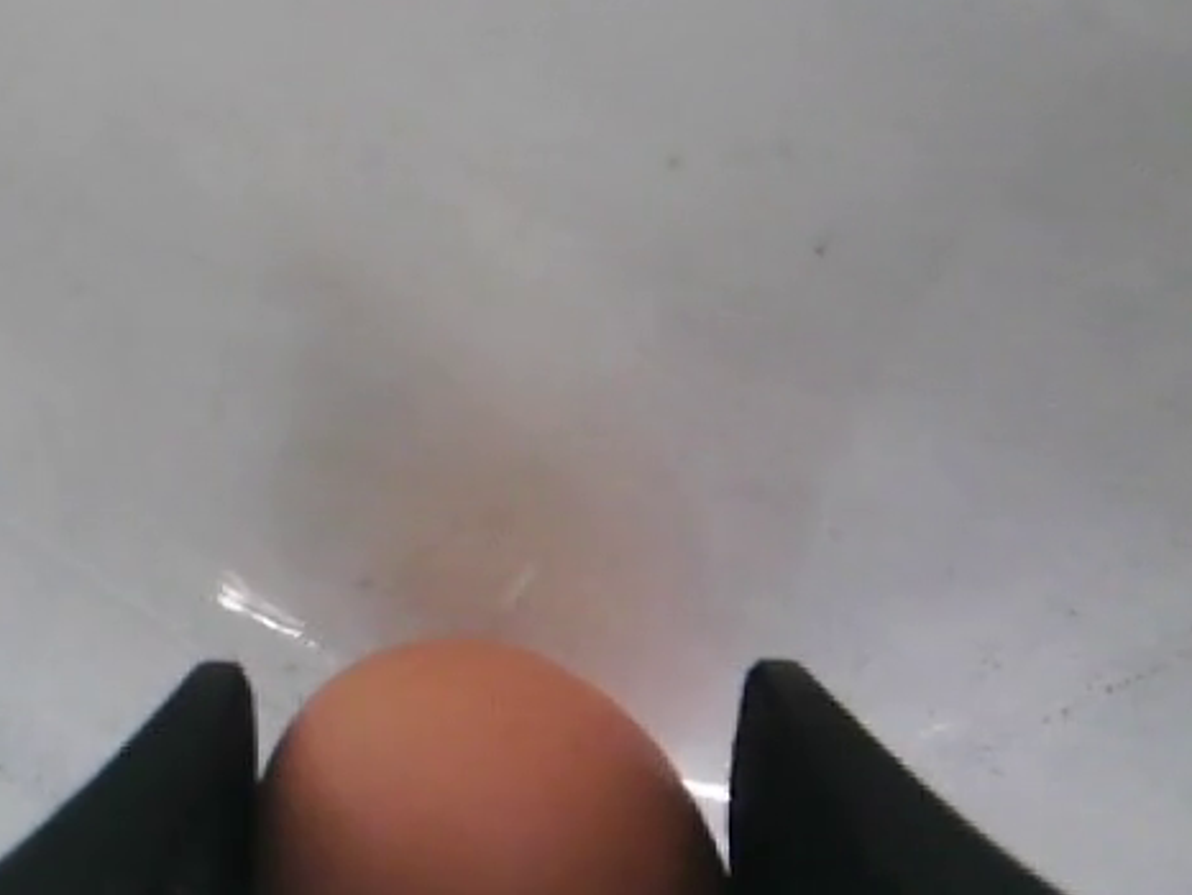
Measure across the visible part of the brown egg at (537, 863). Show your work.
Real size ≈ 4.0 cm
Endpoints: (259, 863), (720, 863)
Apparent size = 720 - 259 = 461 px
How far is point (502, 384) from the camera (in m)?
0.121
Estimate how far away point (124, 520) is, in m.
0.139
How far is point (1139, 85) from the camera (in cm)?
9.6
